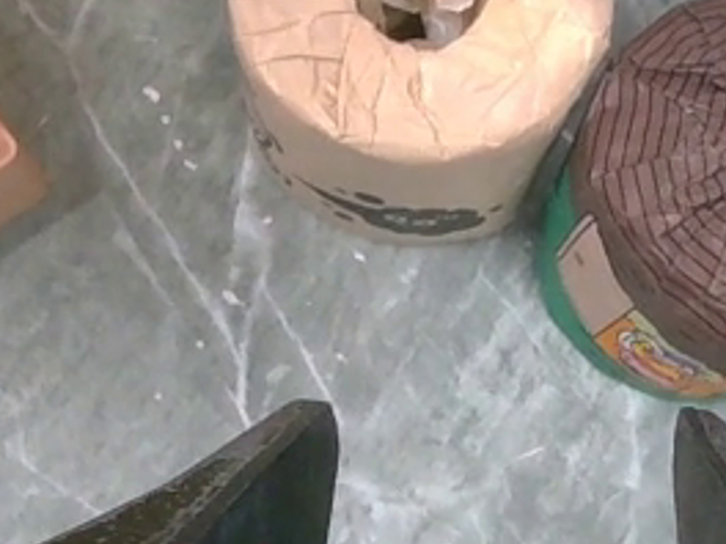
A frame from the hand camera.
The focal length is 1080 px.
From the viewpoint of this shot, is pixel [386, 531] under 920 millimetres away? Yes
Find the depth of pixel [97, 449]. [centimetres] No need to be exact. Around 39 centimetres.
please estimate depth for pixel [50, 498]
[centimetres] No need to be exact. The depth is 39 centimetres.
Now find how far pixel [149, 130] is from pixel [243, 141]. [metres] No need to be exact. Approximately 0.03 metres.
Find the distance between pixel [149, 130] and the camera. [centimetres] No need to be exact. Roughly 42 centimetres.
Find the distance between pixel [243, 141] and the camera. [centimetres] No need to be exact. It's roughly 42 centimetres from the lens.
